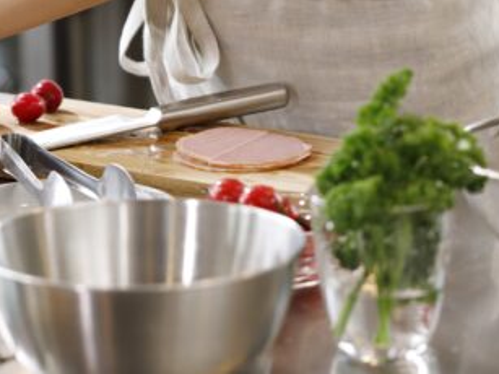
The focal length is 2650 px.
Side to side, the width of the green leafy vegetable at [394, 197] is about 0.09 m.
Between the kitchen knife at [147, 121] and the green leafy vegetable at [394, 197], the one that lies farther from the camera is the kitchen knife.
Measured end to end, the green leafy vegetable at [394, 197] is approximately 0.15 m.
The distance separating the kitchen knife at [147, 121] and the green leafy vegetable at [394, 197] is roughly 0.49 m.
